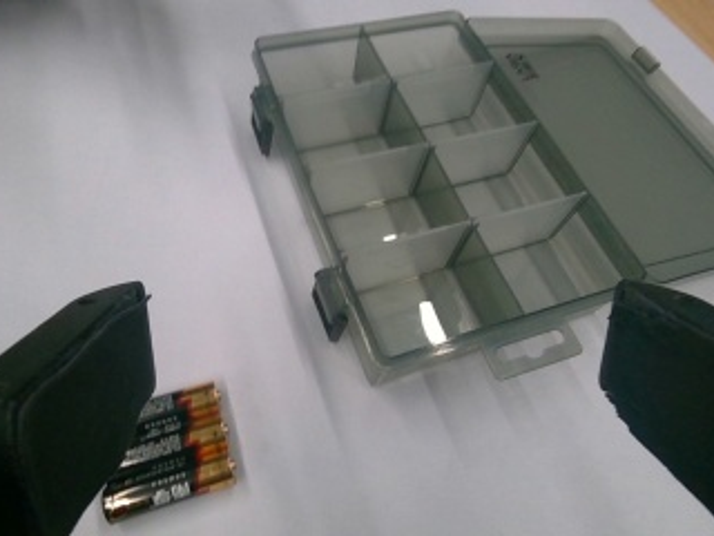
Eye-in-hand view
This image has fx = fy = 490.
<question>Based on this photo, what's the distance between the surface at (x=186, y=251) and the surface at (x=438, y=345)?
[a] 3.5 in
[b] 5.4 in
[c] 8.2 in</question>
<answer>[b]</answer>
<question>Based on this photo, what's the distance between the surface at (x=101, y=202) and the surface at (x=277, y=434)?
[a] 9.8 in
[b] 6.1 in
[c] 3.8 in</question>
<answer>[b]</answer>
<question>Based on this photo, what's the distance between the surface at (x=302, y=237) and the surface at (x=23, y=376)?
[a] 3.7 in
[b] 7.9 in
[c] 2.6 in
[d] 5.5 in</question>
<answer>[b]</answer>
